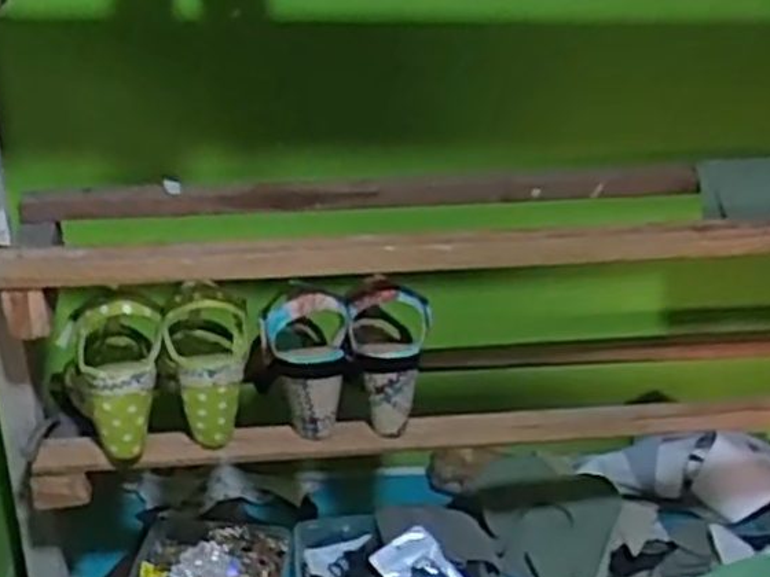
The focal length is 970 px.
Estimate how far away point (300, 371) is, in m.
0.885
